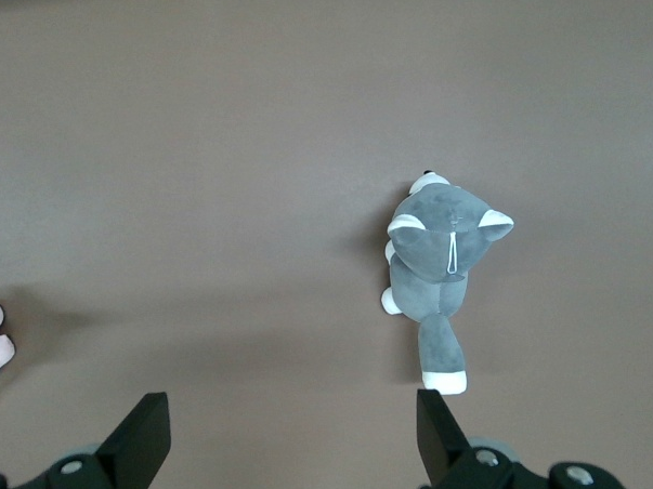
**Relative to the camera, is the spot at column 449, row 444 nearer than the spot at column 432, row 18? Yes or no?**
Yes

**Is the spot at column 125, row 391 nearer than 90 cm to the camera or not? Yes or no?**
Yes

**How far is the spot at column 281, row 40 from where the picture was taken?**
~59.5 cm

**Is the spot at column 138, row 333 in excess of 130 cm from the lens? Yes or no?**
No

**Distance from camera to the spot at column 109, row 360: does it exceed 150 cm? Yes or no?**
No

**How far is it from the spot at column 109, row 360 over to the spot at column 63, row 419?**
~11.2 cm

